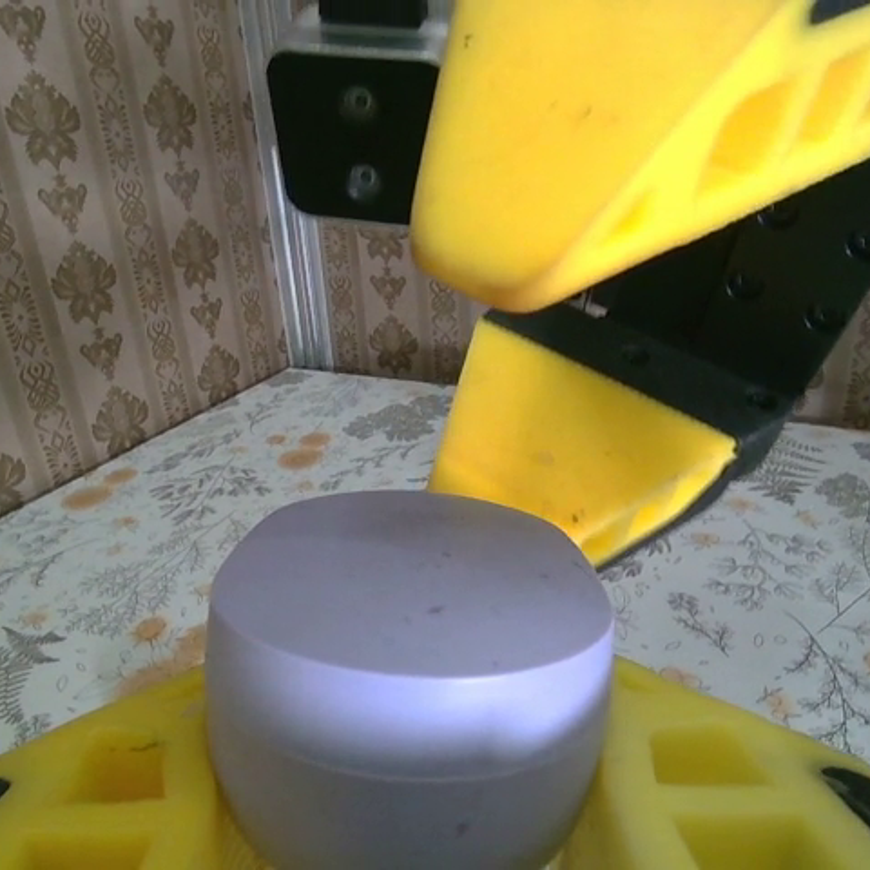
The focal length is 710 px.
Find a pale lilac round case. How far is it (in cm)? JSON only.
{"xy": [414, 673], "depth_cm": 5.2}
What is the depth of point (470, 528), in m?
0.081
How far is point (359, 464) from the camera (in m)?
0.611
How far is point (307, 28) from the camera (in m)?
0.152
